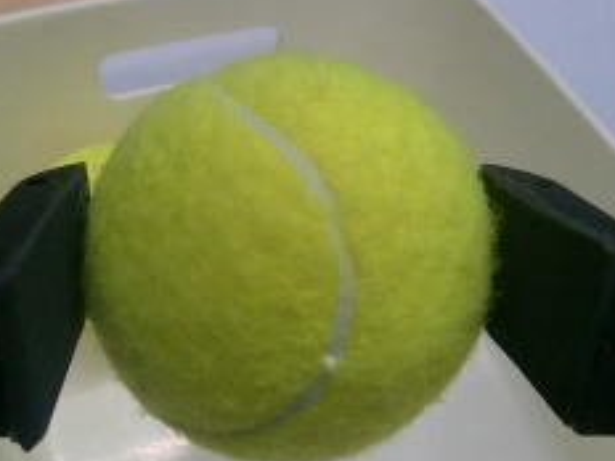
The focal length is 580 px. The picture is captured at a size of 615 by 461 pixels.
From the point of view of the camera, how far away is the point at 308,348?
6.6 centimetres

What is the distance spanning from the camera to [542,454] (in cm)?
21.9

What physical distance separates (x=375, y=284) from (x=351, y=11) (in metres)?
0.18

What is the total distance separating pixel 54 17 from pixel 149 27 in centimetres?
3.2

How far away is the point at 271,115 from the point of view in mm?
68

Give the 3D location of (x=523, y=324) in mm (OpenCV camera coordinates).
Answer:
(35, 15, 97)

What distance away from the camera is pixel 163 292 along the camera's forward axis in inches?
2.64

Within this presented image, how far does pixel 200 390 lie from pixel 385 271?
0.03m

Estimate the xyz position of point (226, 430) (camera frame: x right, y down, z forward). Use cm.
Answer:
(-1.0, 2.5, 7.1)

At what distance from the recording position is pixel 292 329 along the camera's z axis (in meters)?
0.07

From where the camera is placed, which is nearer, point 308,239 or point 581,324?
point 308,239

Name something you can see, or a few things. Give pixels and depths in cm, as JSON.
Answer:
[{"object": "tub", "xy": [11, 83], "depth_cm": 18.9}, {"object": "tennis ball", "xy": [290, 255], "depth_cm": 6.4}]

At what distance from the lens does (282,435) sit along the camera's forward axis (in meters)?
0.07

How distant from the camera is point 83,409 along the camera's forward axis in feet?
0.66

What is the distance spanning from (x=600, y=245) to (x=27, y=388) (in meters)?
0.08

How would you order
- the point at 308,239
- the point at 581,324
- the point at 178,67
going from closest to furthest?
1. the point at 308,239
2. the point at 581,324
3. the point at 178,67

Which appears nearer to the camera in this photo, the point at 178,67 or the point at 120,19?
the point at 120,19

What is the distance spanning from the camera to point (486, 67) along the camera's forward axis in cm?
21.5
